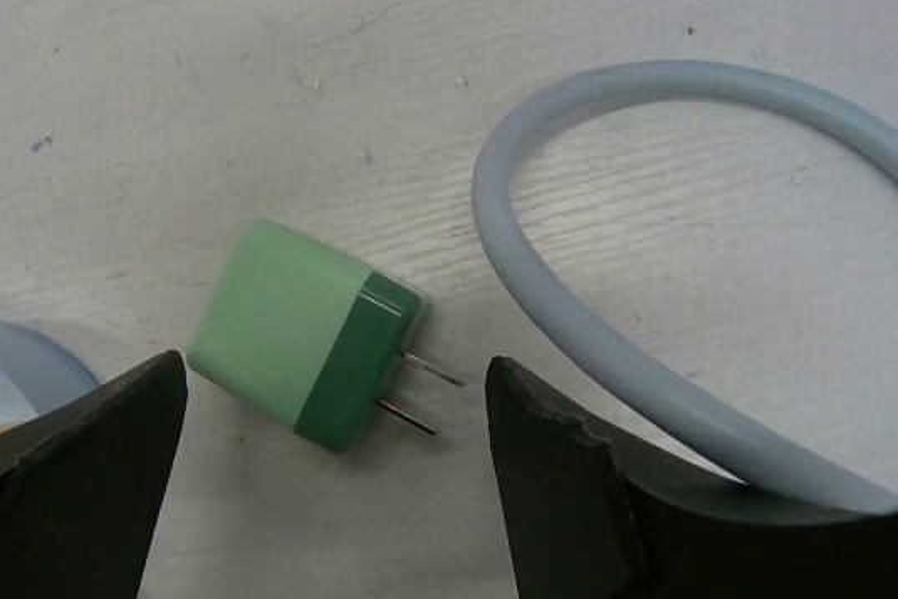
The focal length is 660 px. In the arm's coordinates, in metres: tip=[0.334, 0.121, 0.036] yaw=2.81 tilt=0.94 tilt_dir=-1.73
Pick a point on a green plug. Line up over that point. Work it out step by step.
Green plug: pixel (306, 331)
Where the gripper would land: (333, 373)
Offset right in the image ≈ -0.005 m
Offset up in the image ≈ 0.010 m
Image right, in the arm's axes = (cos(yaw), sin(yaw)) = (cos(2.81), sin(2.81)) = (-0.946, 0.326)
Image up, in the arm's axes = (-sin(yaw), cos(yaw)) = (-0.326, -0.946)
Move = offset right × image right + offset up × image up = -0.005 × (-0.946, 0.326) + 0.010 × (-0.326, -0.946) = (0.001, -0.011) m
Target = tip + move = (0.334, 0.121) + (0.001, -0.011) = (0.335, 0.110) m
Distance to move = √(0.001² + (-0.011)²) = 0.011 m
Lined up before moving (within 0.02 m)? 0.011 < 0.02, so yes
